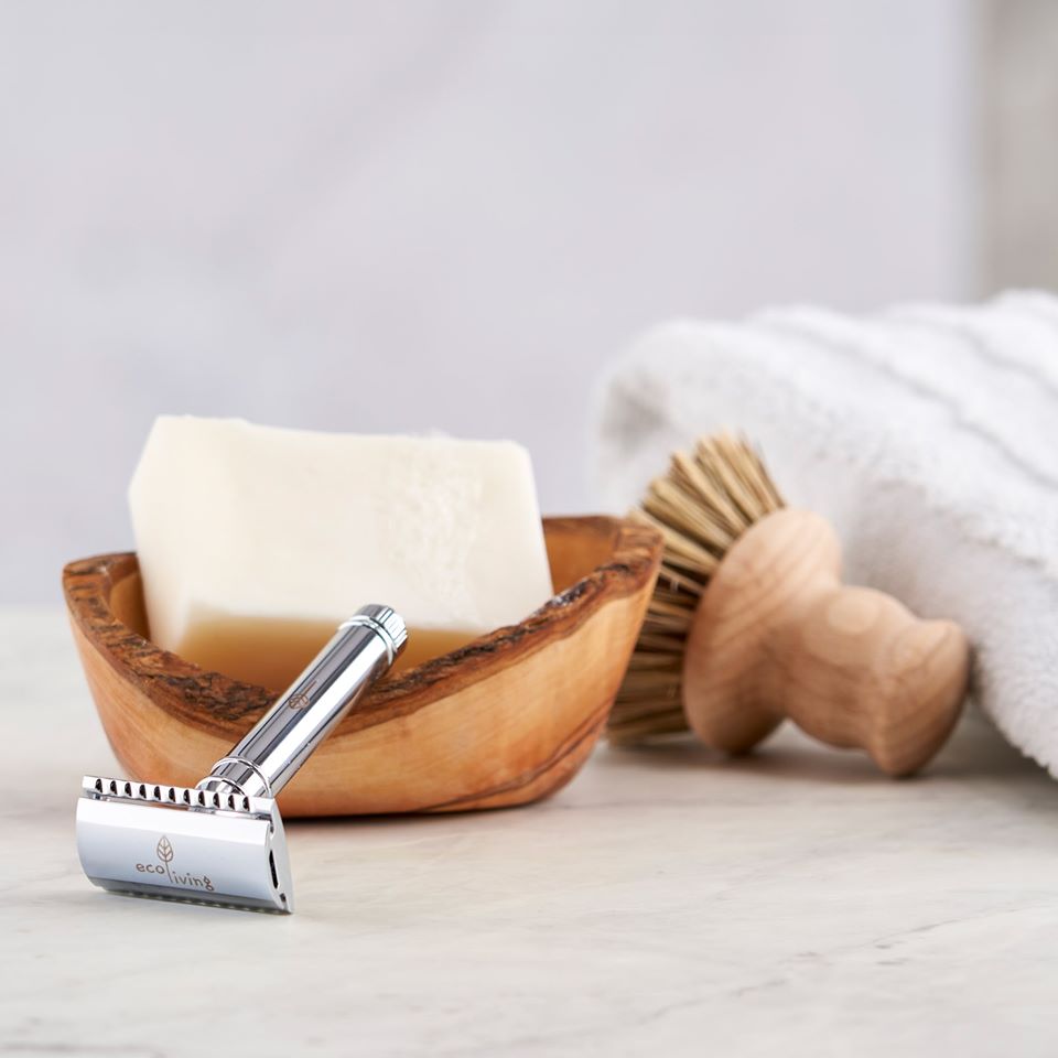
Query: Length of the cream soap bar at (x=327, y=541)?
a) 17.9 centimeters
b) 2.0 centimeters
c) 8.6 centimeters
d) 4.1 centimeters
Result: c
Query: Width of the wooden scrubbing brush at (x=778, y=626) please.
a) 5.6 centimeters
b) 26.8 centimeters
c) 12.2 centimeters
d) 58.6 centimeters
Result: a
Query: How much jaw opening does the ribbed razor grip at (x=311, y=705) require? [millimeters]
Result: 11 millimeters
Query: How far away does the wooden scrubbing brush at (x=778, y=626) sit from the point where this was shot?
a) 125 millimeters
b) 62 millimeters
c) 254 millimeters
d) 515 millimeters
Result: d
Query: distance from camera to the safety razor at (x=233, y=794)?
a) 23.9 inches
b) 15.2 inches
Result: b
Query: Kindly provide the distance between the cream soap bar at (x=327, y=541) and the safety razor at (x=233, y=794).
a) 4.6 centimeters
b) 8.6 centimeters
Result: b
